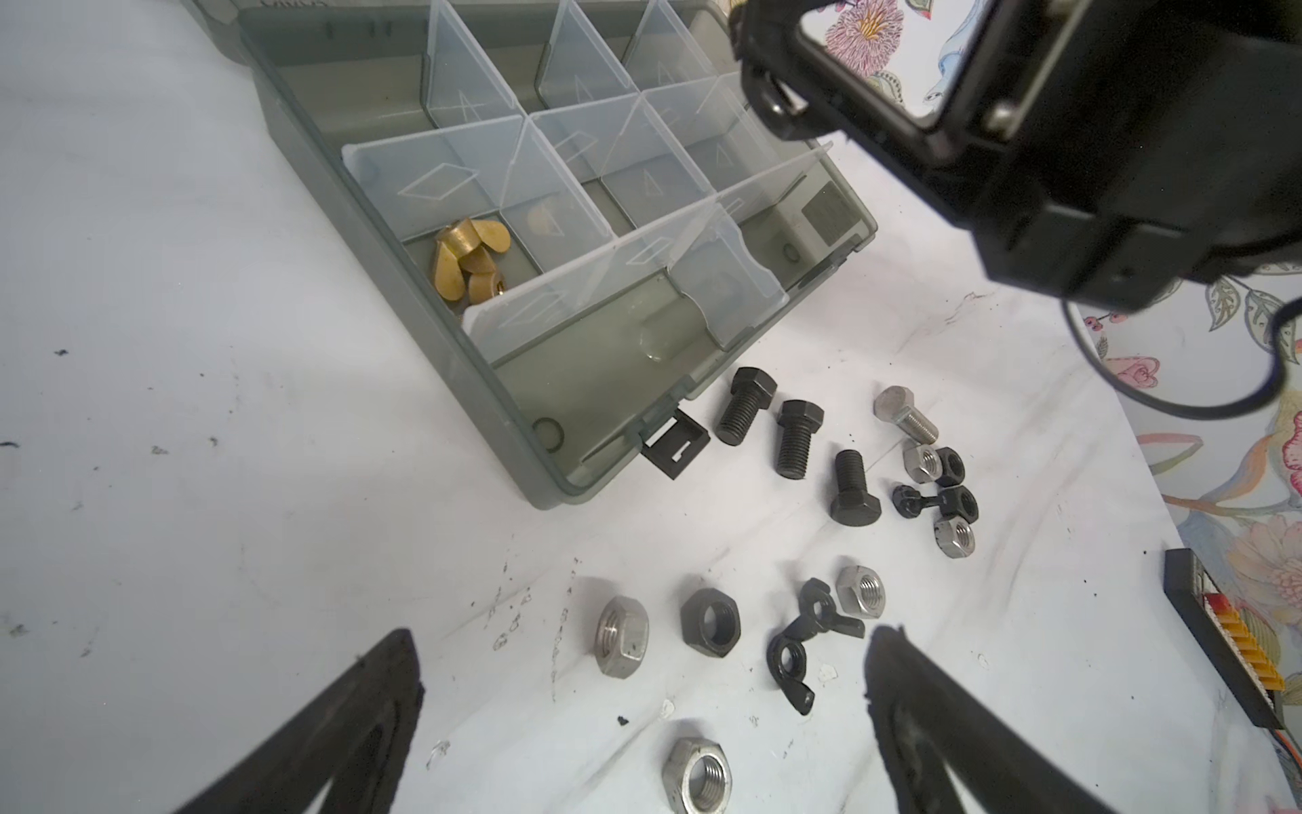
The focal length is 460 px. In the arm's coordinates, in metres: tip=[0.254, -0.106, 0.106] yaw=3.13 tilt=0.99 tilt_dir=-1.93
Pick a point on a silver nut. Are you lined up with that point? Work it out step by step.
Silver nut: at (698, 747)
Going straight down, the gripper lands at: (520, 645)
Offset right in the image ~ 0.070 m
Offset up in the image ~ -0.035 m
Image right, in the arm's axes = (cos(yaw), sin(yaw)) = (cos(3.13), sin(3.13)) = (-1.000, 0.012)
Image up, in the arm's axes = (-sin(yaw), cos(yaw)) = (-0.012, -1.000)
Move = offset right * image right + offset up * image up = 0.070 * (-1.000, 0.012) + (-0.035) * (-0.012, -1.000) = (-0.070, 0.036) m
Target = tip + move = (0.254, -0.106) + (-0.070, 0.036) = (0.184, -0.070) m
Distance to move = sqrt((-0.070)**2 + 0.036**2) = 0.079 m
Lined up (within 0.02 m)? 0.079 >= 0.02, so no
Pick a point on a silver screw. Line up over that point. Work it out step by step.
Silver screw: at (892, 408)
Going straight down, the gripper lands at: (520, 645)
Offset right in the image ~ 0.243 m
Offset up in the image ~ 0.133 m
Image right, in the arm's axes = (cos(yaw), sin(yaw)) = (cos(3.13), sin(3.13)) = (-1.000, 0.012)
Image up, in the arm's axes = (-sin(yaw), cos(yaw)) = (-0.012, -1.000)
Move = offset right * image right + offset up * image up = 0.243 * (-1.000, 0.012) + 0.133 * (-0.012, -1.000) = (-0.245, -0.130) m
Target = tip + move = (0.254, -0.106) + (-0.245, -0.130) = (0.009, -0.236) m
Distance to move = sqrt((-0.245)**2 + (-0.130)**2) = 0.277 m
Lined up before the move (within 0.02 m)? 0.277 >= 0.02, so no
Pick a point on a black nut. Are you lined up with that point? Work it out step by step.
Black nut: at (716, 642)
Going straight down, the gripper lands at: (520, 645)
Offset right in the image ~ 0.082 m
Offset up in the image ~ -0.001 m
Image right, in the arm's axes = (cos(yaw), sin(yaw)) = (cos(3.13), sin(3.13)) = (-1.000, 0.012)
Image up, in the arm's axes = (-sin(yaw), cos(yaw)) = (-0.012, -1.000)
Move = offset right * image right + offset up * image up = 0.082 * (-1.000, 0.012) + (-0.001) * (-0.012, -1.000) = (-0.082, 0.002) m
Target = tip + move = (0.254, -0.106) + (-0.082, 0.002) = (0.172, -0.104) m
Distance to move = sqrt((-0.082)**2 + 0.002**2) = 0.082 m
Lined up (within 0.02 m)? 0.082 >= 0.02, so no
